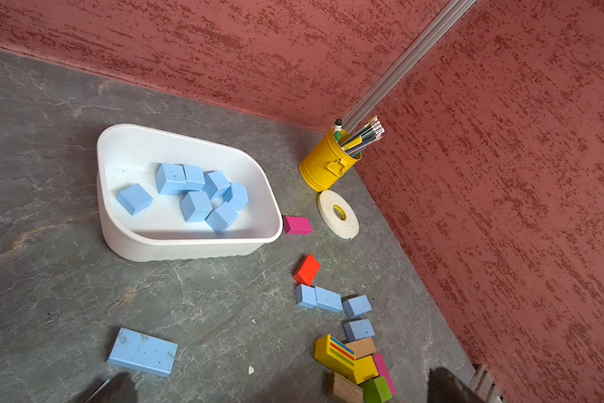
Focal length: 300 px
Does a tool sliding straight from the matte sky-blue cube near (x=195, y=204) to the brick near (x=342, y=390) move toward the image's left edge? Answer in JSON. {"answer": "no"}
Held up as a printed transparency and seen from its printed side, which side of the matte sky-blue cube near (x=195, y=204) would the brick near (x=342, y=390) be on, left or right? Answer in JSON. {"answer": "right"}
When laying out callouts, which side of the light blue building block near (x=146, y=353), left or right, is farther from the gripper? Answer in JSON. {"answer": "left"}
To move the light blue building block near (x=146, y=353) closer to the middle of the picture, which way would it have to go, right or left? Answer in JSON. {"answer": "right"}
